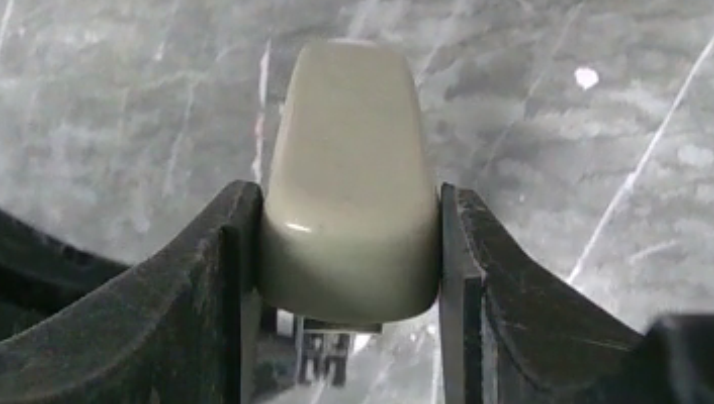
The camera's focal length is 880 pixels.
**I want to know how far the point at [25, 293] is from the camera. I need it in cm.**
24.4cm

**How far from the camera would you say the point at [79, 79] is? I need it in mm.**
365mm

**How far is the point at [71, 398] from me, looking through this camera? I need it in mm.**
65mm

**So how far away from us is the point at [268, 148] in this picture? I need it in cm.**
32.8cm

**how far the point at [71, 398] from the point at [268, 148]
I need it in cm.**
26.6cm

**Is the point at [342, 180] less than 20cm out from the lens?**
Yes

